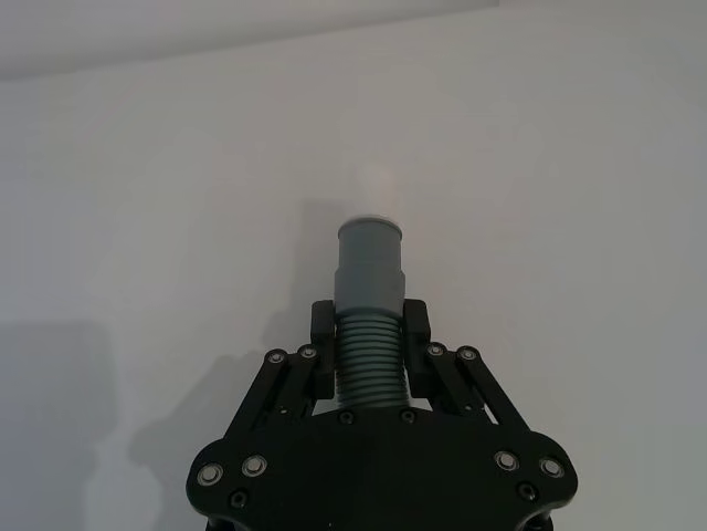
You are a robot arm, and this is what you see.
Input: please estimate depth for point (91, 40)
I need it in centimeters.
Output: 29.6 centimeters.
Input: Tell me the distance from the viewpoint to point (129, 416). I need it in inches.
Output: 7.3 inches.
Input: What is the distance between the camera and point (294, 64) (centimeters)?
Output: 30.7 centimeters.
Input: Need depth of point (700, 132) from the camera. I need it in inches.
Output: 10.8 inches.
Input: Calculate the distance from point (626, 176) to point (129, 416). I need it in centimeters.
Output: 28.8 centimeters.
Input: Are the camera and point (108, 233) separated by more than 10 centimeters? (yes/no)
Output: Yes.
